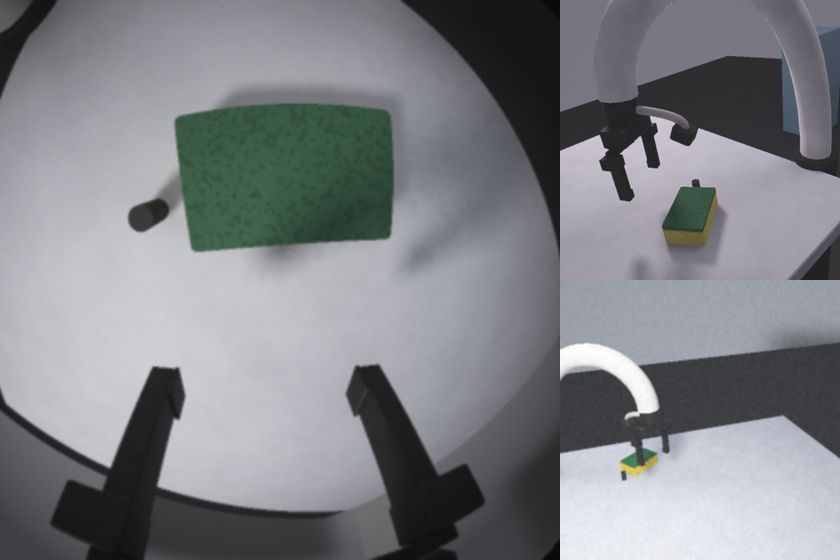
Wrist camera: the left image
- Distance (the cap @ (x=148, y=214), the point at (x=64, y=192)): 9.2 centimeters
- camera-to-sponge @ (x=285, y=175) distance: 11.1 centimeters
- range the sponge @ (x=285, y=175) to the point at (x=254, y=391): 19.1 centimeters
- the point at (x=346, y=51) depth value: 11.3 centimeters
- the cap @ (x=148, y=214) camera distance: 11.9 centimeters
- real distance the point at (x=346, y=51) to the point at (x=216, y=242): 15.3 centimeters
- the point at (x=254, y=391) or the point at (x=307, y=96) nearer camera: The point at (x=307, y=96)
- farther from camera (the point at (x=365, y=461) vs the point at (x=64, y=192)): The point at (x=365, y=461)
